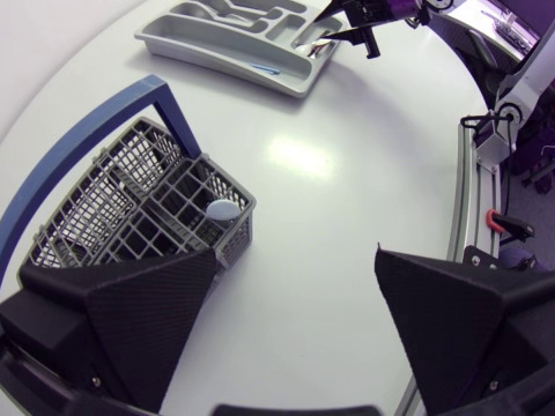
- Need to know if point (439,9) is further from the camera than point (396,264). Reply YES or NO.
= YES
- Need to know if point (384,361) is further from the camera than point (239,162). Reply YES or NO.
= NO
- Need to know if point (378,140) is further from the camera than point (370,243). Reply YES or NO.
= YES
